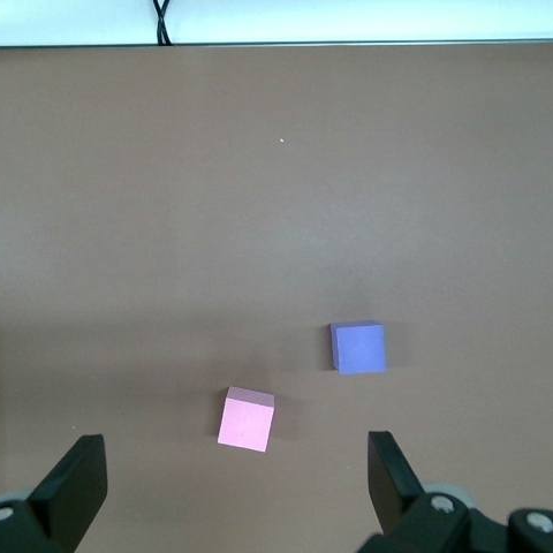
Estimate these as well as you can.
**Question:** Which way should the gripper drift, left or right, to bump into the blue block located at column 360, row 351?
[A] left
[B] right
**Answer:** B

**Question:** Suppose an object were set at the exact midpoint of the pink block located at column 249, row 409 and the blue block located at column 360, row 351. Would it show up left of the pink block located at column 249, row 409 in the image?
[A] yes
[B] no
**Answer:** B

